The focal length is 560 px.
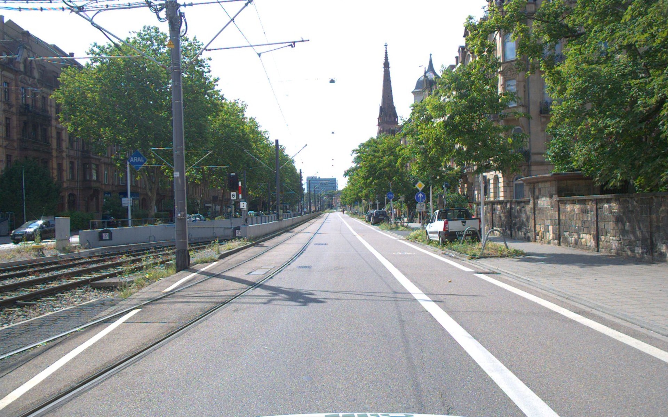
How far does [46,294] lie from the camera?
39.2ft

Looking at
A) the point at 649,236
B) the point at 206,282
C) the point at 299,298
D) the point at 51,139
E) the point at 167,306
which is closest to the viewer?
the point at 167,306

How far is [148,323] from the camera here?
7684mm

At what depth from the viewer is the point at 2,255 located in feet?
69.9

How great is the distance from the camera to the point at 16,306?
10.2 m

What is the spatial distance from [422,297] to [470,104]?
10.6 meters

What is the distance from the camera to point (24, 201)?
48.9 m

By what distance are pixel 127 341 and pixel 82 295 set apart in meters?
5.97

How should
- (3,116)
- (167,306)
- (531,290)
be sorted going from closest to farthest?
(167,306)
(531,290)
(3,116)

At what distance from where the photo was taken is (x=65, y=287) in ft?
42.7

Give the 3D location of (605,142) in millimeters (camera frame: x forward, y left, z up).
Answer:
(16427, -7780, 1748)

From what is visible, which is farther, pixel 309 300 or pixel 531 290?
pixel 531 290

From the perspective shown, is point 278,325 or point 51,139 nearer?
point 278,325

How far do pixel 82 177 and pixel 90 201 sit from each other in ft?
12.1

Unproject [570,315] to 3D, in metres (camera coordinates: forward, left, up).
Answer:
(8.24, -3.39, -1.55)

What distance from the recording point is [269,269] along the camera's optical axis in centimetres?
1460

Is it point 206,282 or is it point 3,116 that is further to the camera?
point 3,116

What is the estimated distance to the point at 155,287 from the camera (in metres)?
11.5

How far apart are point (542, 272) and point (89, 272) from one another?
1321 cm

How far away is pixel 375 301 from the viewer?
370 inches

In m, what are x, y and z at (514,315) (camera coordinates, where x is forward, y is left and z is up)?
(8.22, -2.56, -1.54)

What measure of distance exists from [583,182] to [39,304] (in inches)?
719

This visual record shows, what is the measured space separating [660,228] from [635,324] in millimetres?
8159
